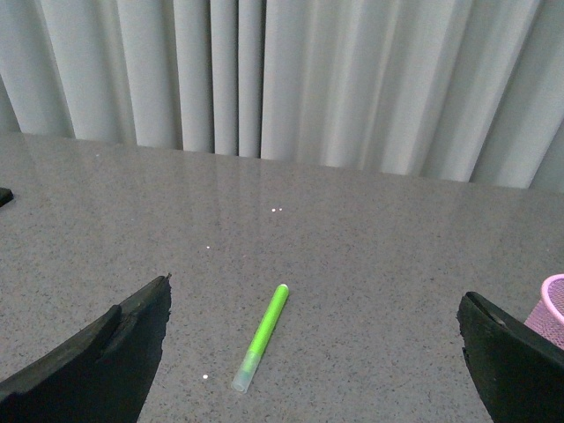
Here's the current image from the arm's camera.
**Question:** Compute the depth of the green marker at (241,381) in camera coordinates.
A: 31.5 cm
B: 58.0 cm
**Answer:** A

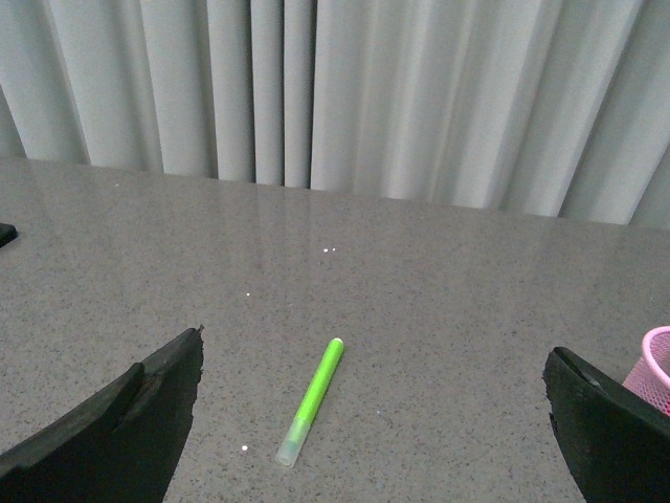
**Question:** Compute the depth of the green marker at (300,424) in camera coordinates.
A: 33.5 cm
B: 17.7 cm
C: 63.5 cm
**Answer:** A

